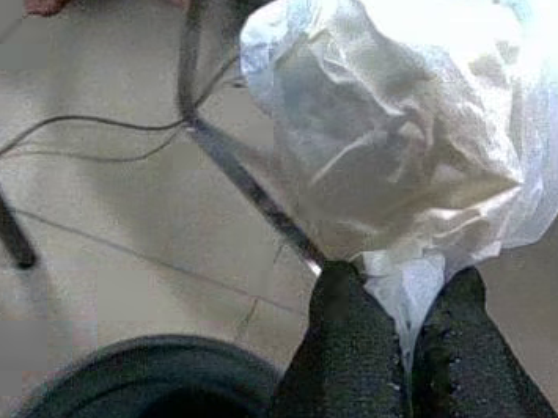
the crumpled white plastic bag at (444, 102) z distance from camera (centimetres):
8
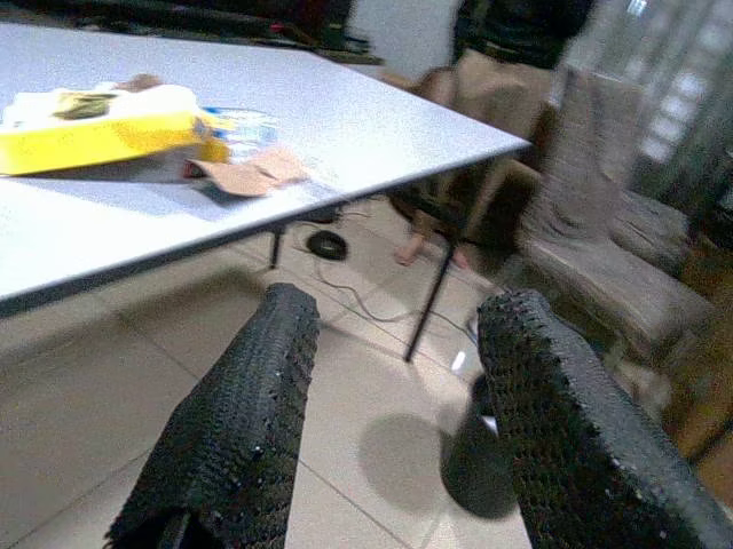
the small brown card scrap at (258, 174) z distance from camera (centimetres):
49
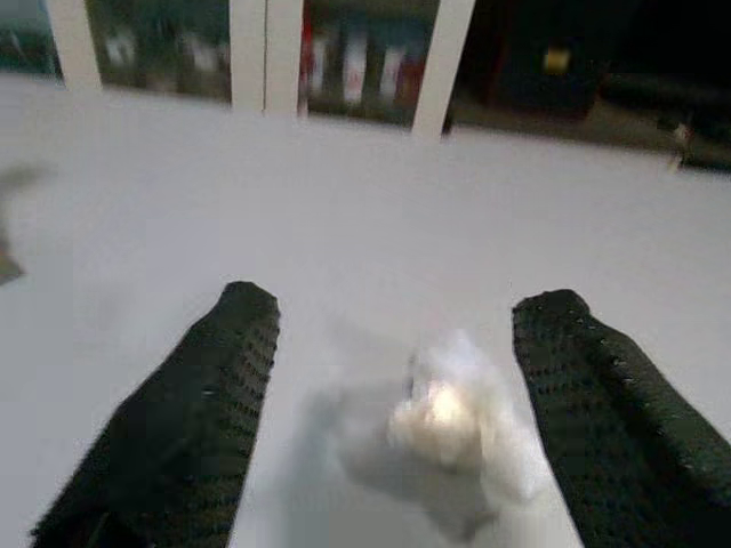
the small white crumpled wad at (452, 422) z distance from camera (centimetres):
17
